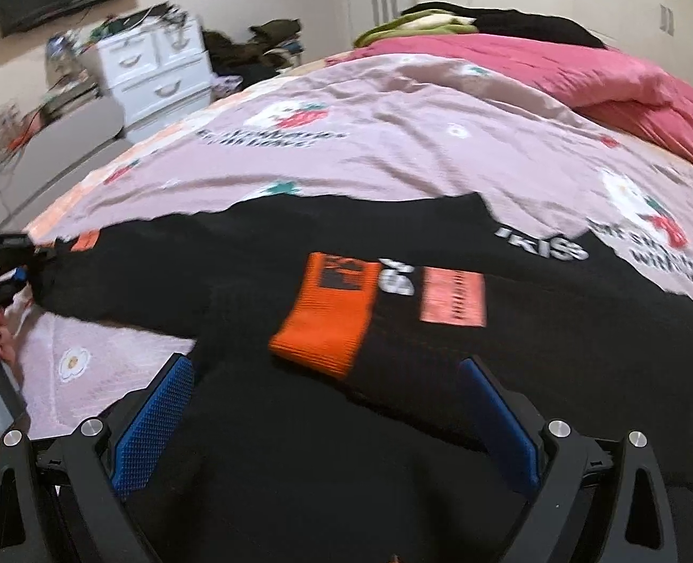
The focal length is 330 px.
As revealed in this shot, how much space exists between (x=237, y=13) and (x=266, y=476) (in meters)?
2.489

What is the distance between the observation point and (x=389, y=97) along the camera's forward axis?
0.492 m

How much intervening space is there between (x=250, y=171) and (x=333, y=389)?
0.938 ft

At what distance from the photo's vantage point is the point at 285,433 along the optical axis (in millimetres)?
155

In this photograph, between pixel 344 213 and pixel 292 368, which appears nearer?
pixel 292 368

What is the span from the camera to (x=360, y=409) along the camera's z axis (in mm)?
167

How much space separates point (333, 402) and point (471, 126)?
434 millimetres

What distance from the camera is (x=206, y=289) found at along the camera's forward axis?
22.0 centimetres

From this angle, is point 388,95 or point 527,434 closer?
point 527,434

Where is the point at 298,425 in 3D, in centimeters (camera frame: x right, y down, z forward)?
(-2.4, 7.6, 16.0)

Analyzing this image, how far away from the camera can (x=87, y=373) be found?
0.586 feet

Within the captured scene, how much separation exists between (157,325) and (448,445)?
0.207 meters

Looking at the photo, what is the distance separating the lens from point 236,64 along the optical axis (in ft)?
4.546

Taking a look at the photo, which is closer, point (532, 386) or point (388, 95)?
point (532, 386)

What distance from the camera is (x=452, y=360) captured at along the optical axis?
0.591 ft

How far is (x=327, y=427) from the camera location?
0.160 meters

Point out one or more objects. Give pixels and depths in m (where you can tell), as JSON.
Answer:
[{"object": "pink bedspread", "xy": [382, 142], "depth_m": 0.387}, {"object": "rumpled pink quilt", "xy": [621, 94]}, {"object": "black sweater", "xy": [435, 249], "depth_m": 0.245}]

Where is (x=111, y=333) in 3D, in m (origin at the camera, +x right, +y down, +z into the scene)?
(-0.184, 0.043, 0.207)
